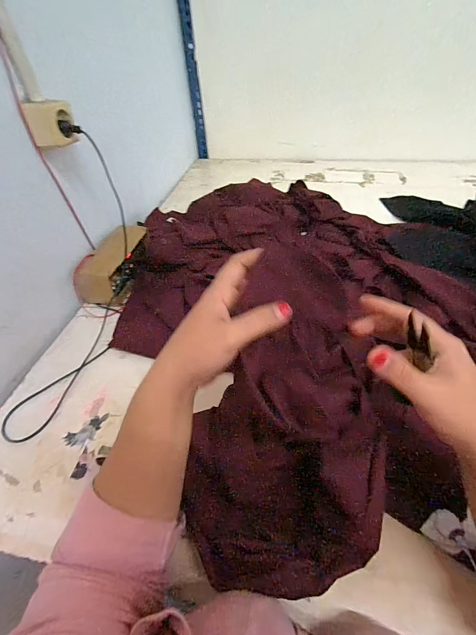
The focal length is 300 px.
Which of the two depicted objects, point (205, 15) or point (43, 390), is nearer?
point (43, 390)

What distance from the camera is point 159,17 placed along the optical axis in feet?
2.617

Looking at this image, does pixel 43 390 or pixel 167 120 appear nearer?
pixel 43 390

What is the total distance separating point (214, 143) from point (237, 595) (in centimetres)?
124.3

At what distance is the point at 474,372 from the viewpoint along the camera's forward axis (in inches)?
8.89

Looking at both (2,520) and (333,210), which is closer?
(2,520)

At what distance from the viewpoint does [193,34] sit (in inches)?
35.43

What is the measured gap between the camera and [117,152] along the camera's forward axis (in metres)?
0.695

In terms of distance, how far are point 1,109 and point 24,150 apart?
0.052 metres

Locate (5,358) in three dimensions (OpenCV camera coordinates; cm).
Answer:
(-35.9, 6.3, 46.5)

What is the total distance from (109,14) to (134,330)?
684 millimetres

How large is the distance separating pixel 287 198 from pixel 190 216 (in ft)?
0.820

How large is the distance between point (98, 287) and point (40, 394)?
20.9 cm

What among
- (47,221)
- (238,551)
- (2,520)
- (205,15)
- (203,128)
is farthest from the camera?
(203,128)

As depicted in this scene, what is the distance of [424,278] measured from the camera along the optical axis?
0.516m

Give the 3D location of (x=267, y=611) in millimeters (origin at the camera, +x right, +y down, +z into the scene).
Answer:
(25, 254, 260)

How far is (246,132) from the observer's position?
1123 mm

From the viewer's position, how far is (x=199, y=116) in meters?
1.079

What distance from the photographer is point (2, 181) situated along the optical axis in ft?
1.428

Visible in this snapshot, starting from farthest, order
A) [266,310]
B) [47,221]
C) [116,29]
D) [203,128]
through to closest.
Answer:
[203,128]
[116,29]
[47,221]
[266,310]

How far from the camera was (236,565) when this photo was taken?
0.967 feet

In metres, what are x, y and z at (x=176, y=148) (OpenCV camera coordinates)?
(-0.202, -0.551, 0.981)

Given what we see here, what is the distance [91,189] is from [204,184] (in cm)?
47.6
